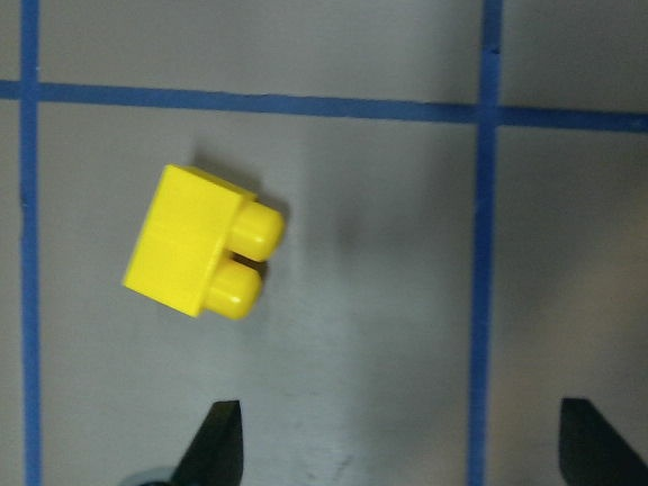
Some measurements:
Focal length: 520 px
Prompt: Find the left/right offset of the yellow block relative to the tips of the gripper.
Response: 8.7 cm to the left.

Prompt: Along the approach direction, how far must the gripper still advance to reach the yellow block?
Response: 8.6 cm.

